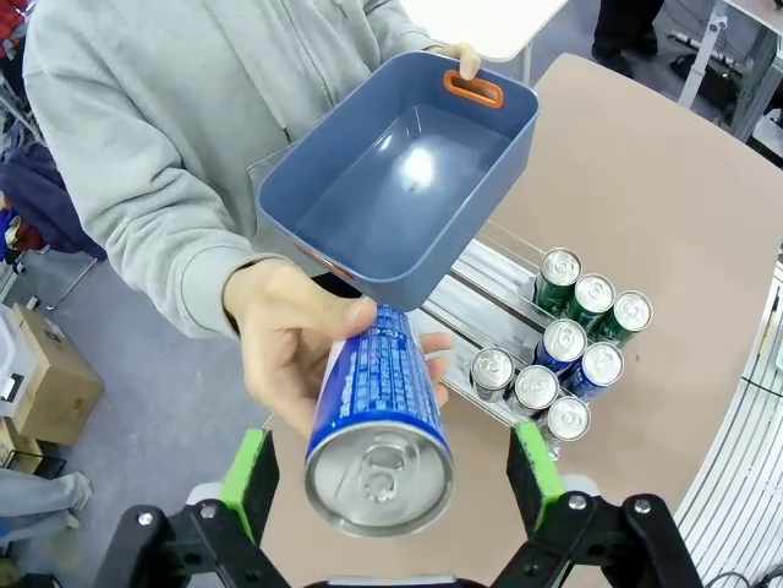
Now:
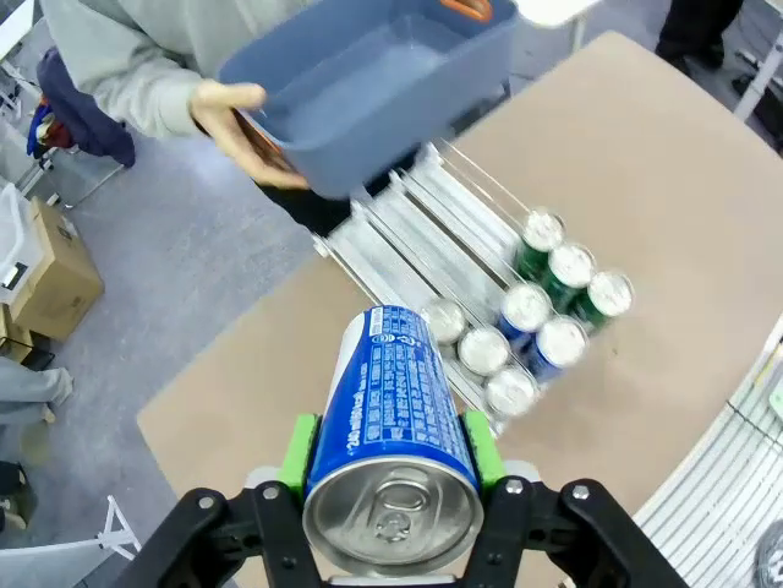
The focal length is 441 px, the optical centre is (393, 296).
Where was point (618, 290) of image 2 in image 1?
[637, 307]
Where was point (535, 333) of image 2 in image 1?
[577, 362]
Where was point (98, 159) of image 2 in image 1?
[71, 256]
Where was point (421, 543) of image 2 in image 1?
moved
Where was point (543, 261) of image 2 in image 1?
[569, 296]
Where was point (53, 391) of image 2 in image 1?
[72, 497]
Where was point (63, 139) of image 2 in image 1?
[33, 241]
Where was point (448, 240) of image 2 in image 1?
[467, 290]
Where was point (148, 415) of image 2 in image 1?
hidden
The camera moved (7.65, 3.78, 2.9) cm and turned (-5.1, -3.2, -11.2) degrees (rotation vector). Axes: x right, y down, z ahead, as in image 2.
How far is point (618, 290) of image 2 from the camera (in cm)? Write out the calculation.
In image 1: (637, 307)
Lens distortion: too large to triangulate
Estimated depth ≈ 43.5 cm
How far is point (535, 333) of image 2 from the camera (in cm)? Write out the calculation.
In image 1: (577, 362)
Lens distortion: too large to triangulate
Estimated depth ≈ 45.1 cm
